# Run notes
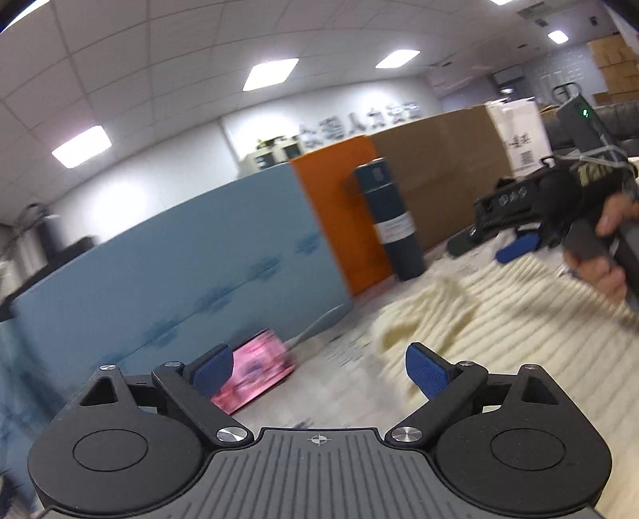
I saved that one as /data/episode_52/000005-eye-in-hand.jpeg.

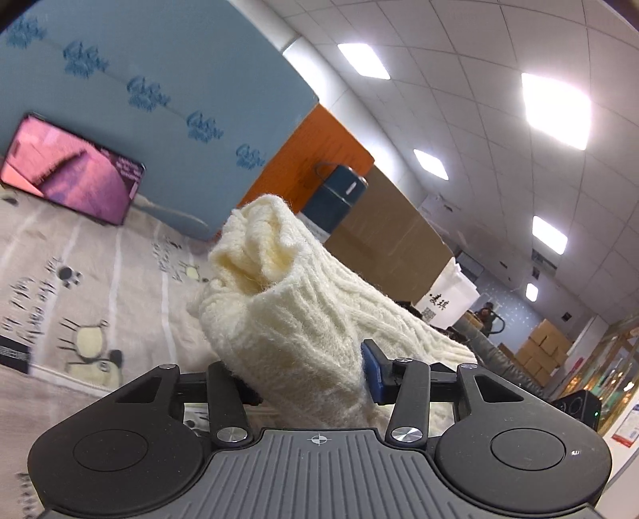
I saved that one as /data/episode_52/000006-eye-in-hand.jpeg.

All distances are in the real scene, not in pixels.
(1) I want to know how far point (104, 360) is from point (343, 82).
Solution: The direct distance between point (104, 360) and point (343, 82) works out to 4.85 m.
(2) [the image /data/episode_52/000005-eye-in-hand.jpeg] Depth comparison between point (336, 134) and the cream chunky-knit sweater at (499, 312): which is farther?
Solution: Depth comparison of point (336, 134) and the cream chunky-knit sweater at (499, 312): the farther is point (336, 134).
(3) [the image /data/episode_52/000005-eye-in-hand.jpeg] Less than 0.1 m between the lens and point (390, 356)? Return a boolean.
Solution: False
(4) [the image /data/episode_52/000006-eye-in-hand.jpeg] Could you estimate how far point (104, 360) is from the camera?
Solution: In camera coordinates, point (104, 360) has a depth of 0.14 m.
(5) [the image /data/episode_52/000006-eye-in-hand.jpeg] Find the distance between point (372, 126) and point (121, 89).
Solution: The straight-line distance between point (372, 126) and point (121, 89) is 5.11 m.
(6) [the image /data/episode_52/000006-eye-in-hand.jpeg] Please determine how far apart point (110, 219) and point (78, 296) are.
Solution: From point (110, 219) to point (78, 296) it is 0.14 m.
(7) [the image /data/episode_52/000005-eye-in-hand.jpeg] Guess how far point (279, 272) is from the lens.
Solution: The range from the camera to point (279, 272) is 0.44 m.
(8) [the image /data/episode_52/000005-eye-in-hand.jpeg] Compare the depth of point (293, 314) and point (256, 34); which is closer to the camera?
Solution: The nearer to the camera, of point (293, 314) and point (256, 34), is point (293, 314).
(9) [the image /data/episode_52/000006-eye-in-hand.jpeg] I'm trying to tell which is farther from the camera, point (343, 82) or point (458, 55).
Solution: Comparing point (343, 82) with point (458, 55), the object at greater depth is point (343, 82).
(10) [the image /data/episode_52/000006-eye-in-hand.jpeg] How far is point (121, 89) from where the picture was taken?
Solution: Point (121, 89) has a depth from the camera of 0.21 m.
